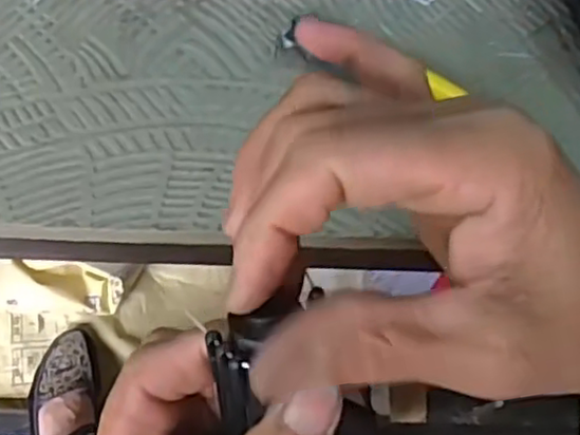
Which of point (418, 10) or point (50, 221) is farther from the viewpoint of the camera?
point (418, 10)

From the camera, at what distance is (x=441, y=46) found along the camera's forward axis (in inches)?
17.68

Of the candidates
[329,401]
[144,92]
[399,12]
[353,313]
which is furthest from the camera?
[399,12]

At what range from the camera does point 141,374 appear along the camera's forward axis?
0.601 ft

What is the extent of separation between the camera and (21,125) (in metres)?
0.379

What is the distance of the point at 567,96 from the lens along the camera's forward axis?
44.5 centimetres

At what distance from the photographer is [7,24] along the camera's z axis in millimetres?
413

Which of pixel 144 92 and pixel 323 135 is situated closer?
pixel 323 135

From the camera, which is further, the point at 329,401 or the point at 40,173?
the point at 40,173

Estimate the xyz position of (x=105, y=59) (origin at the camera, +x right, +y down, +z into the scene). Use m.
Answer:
(-0.109, -0.094, 0.408)

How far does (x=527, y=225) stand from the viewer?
0.525ft

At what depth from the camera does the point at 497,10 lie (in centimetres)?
47.5

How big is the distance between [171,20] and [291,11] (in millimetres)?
76

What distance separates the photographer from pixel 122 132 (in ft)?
1.259

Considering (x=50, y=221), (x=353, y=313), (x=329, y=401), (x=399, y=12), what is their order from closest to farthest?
(x=353, y=313), (x=329, y=401), (x=50, y=221), (x=399, y=12)

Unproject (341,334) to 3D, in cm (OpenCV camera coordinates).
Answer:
(1.0, 2.4, 15.2)

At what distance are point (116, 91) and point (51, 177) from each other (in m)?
0.068

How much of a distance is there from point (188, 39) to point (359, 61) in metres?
0.232

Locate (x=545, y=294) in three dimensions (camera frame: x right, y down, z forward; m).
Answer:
(0.055, 0.016, 0.162)

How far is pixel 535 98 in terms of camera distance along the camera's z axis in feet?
1.451

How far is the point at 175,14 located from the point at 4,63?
0.359 feet

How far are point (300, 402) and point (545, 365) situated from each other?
5.7cm
